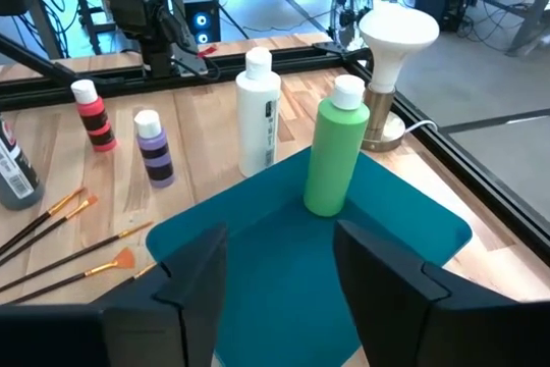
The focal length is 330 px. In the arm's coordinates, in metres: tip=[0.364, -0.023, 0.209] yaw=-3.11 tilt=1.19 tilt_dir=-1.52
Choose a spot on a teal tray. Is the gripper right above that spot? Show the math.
Teal tray: pixel (286, 325)
Where the gripper would land: below the picture
Offset right in the picture ≈ 0.008 m
Offset up in the picture ≈ 0.067 m
Picture right, in the arm's axes = (cos(yaw), sin(yaw)) = (cos(-3.11), sin(-3.11)) = (-1.000, -0.032)
Picture up, in the arm's axes = (-sin(yaw), cos(yaw)) = (0.032, -1.000)
Move = offset right × picture right + offset up × picture up = 0.008 × (-1.000, -0.032) + 0.067 × (0.032, -1.000) = (-0.006, -0.067) m
New position = tip + move = (0.364, -0.023) + (-0.006, -0.067) = (0.358, -0.090) m
Length of the move = √((-0.006)² + (-0.067)²) = 0.067 m
Lined up (within 0.02 m)? 0.067 ≥ 0.02, so no
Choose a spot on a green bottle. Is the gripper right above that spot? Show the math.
Green bottle: pixel (343, 112)
Where the gripper would land: below the picture
Offset right in the picture ≈ 0.065 m
Offset up in the picture ≈ 0.203 m
Picture right, in the arm's axes = (cos(yaw), sin(yaw)) = (cos(-3.11), sin(-3.11)) = (-1.000, -0.032)
Picture up, in the arm's axes = (-sin(yaw), cos(yaw)) = (0.032, -1.000)
Move = offset right × picture right + offset up × picture up = 0.065 × (-1.000, -0.032) + 0.203 × (0.032, -1.000) = (-0.059, -0.205) m
New position = tip + move = (0.364, -0.023) + (-0.059, -0.205) = (0.305, -0.228) m
Length of the move = √((-0.059)² + (-0.205)²) = 0.213 m
Lined up (within 0.02 m)? 0.213 ≥ 0.02, so no
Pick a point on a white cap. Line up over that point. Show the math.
White cap: pixel (350, 86)
Where the gripper would land: below the picture
Offset right in the picture ≈ 0.070 m
Offset up in the picture ≈ 0.209 m
Picture right, in the arm's axes = (cos(yaw), sin(yaw)) = (cos(-3.11), sin(-3.11)) = (-1.000, -0.032)
Picture up, in the arm's axes = (-sin(yaw), cos(yaw)) = (0.032, -1.000)
Move = offset right × picture right + offset up × picture up = 0.070 × (-1.000, -0.032) + 0.209 × (0.032, -1.000) = (-0.063, -0.211) m
New position = tip + move = (0.364, -0.023) + (-0.063, -0.211) = (0.301, -0.234) m
Length of the move = √((-0.063)² + (-0.211)²) = 0.220 m
Lined up before the move (within 0.02 m)? 0.220 ≥ 0.02, so no
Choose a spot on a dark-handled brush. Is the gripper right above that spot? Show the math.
Dark-handled brush: pixel (88, 250)
Where the gripper would land: below the picture
Offset right in the picture ≈ -0.204 m
Offset up in the picture ≈ 0.144 m
Picture right, in the arm's axes = (cos(yaw), sin(yaw)) = (cos(-3.11), sin(-3.11)) = (-1.000, -0.032)
Picture up, in the arm's axes = (-sin(yaw), cos(yaw)) = (0.032, -1.000)
Move = offset right × picture right + offset up × picture up = -0.204 × (-1.000, -0.032) + 0.144 × (0.032, -1.000) = (0.209, -0.137) m
New position = tip + move = (0.364, -0.023) + (0.209, -0.137) = (0.573, -0.160) m
Length of the move = √(0.209² + (-0.137)²) = 0.250 m
Lined up (within 0.02 m)? 0.250 ≥ 0.02, so no
